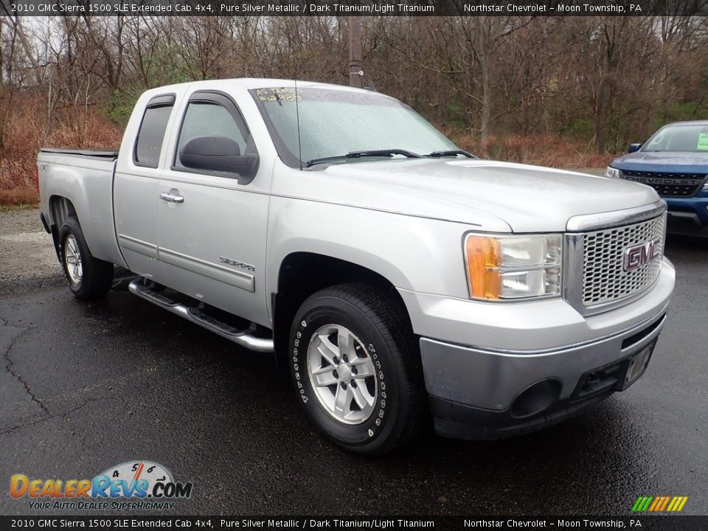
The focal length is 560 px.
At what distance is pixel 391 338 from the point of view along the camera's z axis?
253 centimetres

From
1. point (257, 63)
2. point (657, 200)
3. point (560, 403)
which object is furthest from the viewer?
point (257, 63)

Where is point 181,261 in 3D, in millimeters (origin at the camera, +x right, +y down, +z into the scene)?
(-1167, -27, 3789)

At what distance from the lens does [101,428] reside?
10.2 ft

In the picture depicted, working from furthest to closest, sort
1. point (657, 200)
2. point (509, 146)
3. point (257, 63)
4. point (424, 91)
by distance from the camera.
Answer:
point (424, 91), point (509, 146), point (257, 63), point (657, 200)

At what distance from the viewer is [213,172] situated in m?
3.52

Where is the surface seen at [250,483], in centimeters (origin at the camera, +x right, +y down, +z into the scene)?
(-49, 104, 266)

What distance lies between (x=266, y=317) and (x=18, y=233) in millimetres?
6972

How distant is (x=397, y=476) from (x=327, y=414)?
488 mm

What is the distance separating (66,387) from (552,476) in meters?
2.98

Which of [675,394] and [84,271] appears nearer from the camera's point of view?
[675,394]

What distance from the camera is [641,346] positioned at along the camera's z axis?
2.68 meters

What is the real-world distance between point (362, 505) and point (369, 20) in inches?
955

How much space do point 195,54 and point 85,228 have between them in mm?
13850

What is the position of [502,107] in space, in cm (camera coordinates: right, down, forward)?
(675, -719, 2541)

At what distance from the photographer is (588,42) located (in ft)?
86.0

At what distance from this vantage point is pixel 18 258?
275 inches

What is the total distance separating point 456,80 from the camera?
79.7 feet

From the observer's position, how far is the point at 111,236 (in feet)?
15.0

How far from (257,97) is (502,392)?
7.51ft

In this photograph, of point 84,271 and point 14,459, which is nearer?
point 14,459

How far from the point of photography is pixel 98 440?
300 centimetres

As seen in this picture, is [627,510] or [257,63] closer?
[627,510]
